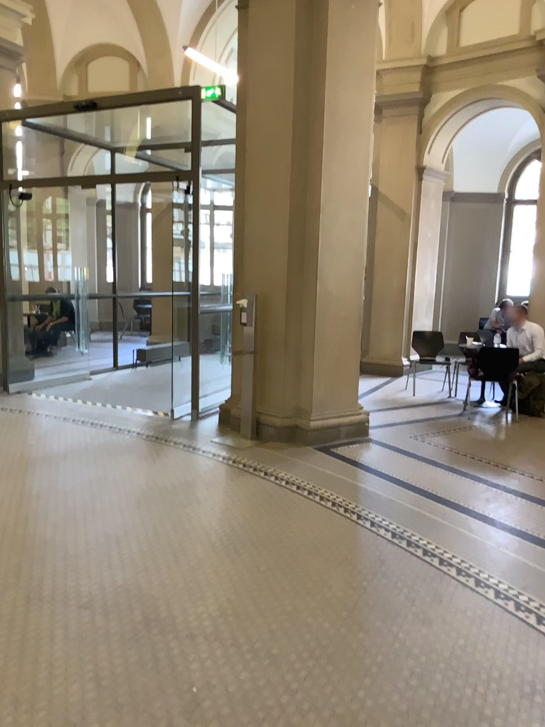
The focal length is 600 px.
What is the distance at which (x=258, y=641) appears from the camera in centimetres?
251

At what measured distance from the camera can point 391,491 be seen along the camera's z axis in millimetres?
4375

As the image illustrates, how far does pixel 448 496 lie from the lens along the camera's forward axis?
4.28 m

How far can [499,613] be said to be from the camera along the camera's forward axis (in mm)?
2785

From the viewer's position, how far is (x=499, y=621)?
2.72 metres

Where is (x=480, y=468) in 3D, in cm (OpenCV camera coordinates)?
(167, 87, 490)

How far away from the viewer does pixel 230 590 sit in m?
2.91

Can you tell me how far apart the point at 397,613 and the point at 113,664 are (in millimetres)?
1255

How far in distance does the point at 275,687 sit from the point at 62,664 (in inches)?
32.8

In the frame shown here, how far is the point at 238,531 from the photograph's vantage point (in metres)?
3.59

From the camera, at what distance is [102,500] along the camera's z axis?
4004 millimetres

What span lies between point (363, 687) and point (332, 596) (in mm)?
637

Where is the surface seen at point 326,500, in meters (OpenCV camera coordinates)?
(0.36, 0.95, 4.16)

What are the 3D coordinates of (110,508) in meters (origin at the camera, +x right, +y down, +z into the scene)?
(-1.04, 0.94, 3.87)

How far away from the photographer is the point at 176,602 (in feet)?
9.18
